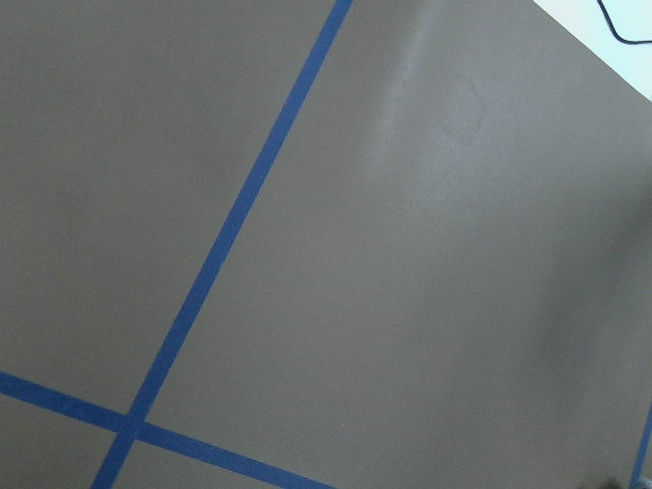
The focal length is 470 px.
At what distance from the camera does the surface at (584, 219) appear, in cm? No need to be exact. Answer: Around 39 centimeters.
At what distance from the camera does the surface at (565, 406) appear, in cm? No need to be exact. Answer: Around 38 centimeters.
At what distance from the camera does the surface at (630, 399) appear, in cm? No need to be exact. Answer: Around 40 centimeters.
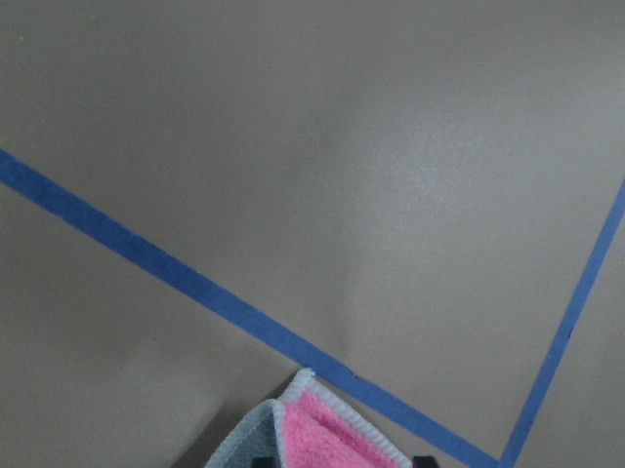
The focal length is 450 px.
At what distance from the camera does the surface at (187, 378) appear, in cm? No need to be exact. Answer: Around 18 centimeters.
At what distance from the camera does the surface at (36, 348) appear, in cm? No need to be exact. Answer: Around 16 centimeters.
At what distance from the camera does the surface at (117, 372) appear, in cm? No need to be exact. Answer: Around 17 centimeters.
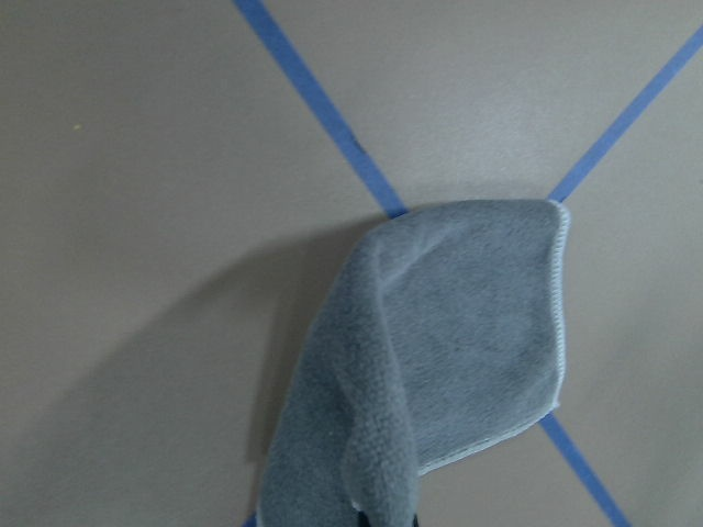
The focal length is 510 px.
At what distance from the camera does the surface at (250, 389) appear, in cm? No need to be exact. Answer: Around 22 centimeters.
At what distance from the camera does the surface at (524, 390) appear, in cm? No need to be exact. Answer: Around 27 centimeters.
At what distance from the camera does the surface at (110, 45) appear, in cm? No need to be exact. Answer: Around 19 centimeters.
